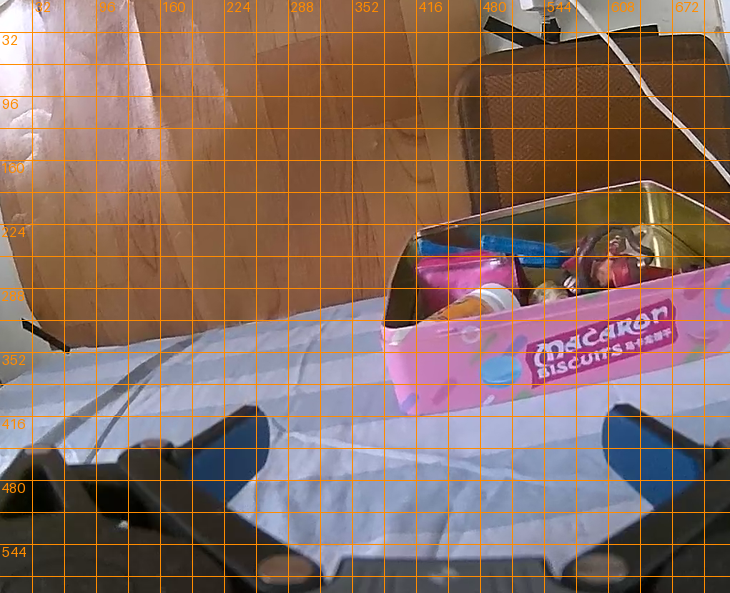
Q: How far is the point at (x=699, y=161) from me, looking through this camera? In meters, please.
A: Roughly 0.558 m from the viewpoint.
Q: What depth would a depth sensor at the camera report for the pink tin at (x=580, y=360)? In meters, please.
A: It's about 0.341 m away.
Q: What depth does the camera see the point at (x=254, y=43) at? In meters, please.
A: Depth: 0.568 m.
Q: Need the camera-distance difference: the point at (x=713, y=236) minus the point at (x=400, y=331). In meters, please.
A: Around 0.054 m, I think.
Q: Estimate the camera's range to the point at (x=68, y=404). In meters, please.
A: Somewhere near 0.575 m.
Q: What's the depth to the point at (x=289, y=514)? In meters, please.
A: Estimated at 0.310 m.
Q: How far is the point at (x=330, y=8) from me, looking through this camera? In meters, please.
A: I'd estimate 0.547 m.
